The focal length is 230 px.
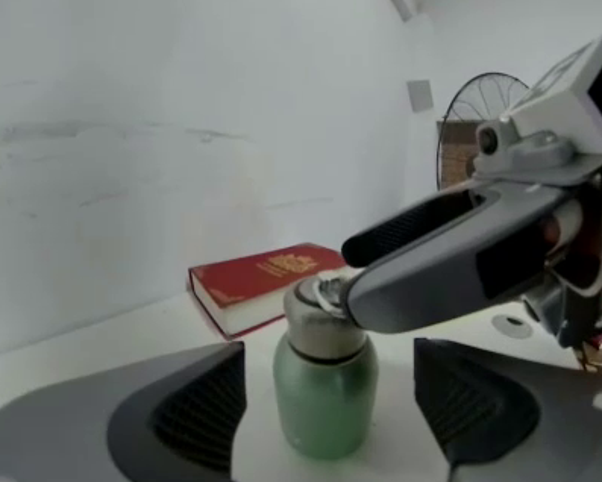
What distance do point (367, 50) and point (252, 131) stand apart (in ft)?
2.482

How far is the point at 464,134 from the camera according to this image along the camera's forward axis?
3.971 feet

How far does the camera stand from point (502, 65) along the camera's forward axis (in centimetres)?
88.7

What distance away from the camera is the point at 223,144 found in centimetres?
42.4

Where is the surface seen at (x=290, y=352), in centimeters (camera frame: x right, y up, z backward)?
(-0.7, -6.5, -12.7)

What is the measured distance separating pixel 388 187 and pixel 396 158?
0.204 metres

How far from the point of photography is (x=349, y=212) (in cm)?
82.9

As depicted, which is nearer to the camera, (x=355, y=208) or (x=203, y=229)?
(x=203, y=229)

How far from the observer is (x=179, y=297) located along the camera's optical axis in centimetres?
38.8

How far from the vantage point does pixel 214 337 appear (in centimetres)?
28.8

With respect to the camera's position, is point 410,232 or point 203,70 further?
point 203,70

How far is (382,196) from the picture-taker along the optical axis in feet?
3.456

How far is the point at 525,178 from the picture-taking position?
0.077 m

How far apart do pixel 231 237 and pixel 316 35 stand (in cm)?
63.9

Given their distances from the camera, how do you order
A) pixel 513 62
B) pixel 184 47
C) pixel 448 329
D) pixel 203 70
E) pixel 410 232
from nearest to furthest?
pixel 410 232 → pixel 448 329 → pixel 184 47 → pixel 203 70 → pixel 513 62

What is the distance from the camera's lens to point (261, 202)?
20.47 inches

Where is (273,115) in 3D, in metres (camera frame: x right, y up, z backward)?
(-0.069, 0.295, -0.501)

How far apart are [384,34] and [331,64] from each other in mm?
644

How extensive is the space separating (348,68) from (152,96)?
683 mm

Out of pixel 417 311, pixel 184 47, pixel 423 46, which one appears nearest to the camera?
pixel 417 311

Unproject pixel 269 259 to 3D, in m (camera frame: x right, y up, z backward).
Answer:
(-0.062, -0.037, -0.443)

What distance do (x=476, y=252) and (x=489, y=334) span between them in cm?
29.7

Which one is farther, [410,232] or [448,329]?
[448,329]
